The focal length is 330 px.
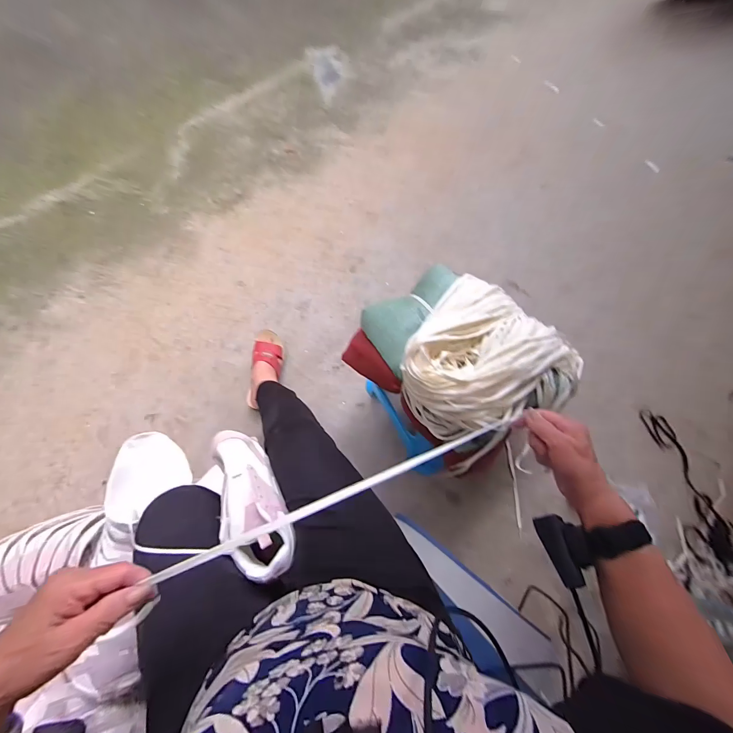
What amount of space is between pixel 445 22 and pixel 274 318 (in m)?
1.99

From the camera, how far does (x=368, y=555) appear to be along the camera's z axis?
48.6cm

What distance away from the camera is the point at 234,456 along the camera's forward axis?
0.51 m

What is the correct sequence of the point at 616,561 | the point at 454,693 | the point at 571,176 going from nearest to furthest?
the point at 454,693 < the point at 616,561 < the point at 571,176

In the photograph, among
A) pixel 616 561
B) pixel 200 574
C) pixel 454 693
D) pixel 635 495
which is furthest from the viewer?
pixel 635 495

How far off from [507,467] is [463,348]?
431 millimetres

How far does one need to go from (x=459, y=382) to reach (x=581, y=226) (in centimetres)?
112.2

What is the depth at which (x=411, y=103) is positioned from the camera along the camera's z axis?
1.48 metres

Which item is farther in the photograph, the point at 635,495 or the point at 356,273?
the point at 356,273

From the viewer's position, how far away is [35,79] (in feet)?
4.85

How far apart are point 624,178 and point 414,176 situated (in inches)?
30.25

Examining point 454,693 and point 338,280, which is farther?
point 338,280

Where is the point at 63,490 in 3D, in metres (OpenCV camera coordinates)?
(-0.768, 0.315, 0.827)

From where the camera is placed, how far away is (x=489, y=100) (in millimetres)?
1475

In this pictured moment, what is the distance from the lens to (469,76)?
156.7cm

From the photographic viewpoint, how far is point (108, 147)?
1.40 meters

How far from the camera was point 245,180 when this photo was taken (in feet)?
4.36

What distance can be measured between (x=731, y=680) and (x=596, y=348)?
0.94 metres

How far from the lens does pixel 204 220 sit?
122.7 centimetres

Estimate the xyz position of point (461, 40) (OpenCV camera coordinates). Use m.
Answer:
(0.491, -1.689, 1.688)

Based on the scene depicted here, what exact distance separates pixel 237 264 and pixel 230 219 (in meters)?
0.23

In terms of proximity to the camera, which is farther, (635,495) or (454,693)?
(635,495)

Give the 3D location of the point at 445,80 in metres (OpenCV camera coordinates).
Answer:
(0.382, -1.379, 1.568)
